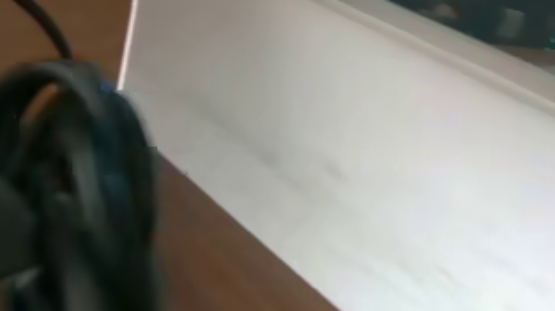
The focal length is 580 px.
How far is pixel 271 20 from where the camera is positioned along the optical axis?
803mm

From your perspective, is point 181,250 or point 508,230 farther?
point 181,250

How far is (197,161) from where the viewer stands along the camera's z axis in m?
0.965

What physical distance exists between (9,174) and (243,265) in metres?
0.679

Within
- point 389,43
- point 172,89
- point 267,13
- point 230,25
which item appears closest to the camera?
point 389,43

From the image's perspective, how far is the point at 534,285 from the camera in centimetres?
58.4

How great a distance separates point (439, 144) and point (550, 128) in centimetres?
12.4

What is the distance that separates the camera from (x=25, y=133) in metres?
0.150

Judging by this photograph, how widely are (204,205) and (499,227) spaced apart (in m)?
0.476

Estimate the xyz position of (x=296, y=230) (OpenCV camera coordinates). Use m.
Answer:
(0.027, 0.107, 0.821)

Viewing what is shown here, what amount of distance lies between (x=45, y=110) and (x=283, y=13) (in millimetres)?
671

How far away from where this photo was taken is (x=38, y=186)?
5.81 inches

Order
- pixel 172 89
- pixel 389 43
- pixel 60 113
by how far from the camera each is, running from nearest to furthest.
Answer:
1. pixel 60 113
2. pixel 389 43
3. pixel 172 89

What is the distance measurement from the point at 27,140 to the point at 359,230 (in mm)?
622

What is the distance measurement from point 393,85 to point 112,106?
569mm

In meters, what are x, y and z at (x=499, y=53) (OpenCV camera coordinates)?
(0.236, -0.108, 0.601)

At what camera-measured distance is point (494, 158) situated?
59.8cm

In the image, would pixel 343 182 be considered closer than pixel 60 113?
No

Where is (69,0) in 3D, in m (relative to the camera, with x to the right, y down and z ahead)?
(-0.339, -0.254, 0.944)

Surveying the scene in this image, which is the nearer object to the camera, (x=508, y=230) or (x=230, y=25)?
(x=508, y=230)

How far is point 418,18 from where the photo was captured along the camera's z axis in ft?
2.146

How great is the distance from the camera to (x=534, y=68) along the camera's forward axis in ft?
1.906

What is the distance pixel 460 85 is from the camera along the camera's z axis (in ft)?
2.016
